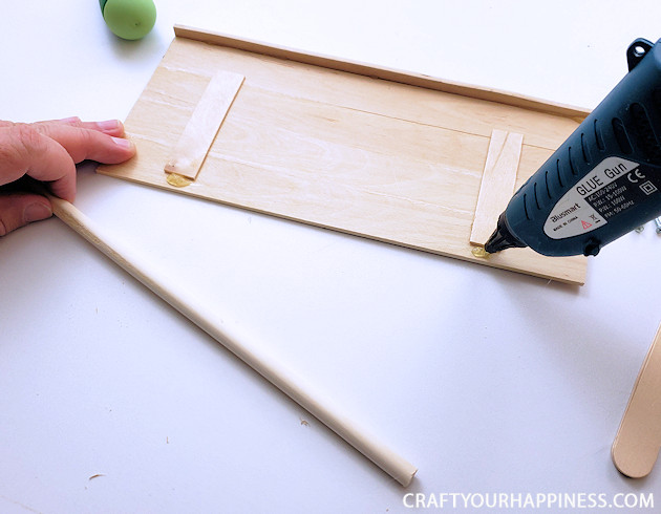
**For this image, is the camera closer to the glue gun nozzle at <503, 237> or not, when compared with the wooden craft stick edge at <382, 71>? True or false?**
True.

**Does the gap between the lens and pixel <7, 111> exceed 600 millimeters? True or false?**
False.

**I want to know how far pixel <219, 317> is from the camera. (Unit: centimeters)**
41.1 centimeters.

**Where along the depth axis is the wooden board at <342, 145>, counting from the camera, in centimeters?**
45.8 centimeters.

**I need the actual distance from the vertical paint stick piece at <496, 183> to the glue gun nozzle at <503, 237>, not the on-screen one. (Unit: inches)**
1.8 inches.

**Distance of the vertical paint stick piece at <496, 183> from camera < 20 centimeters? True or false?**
False.

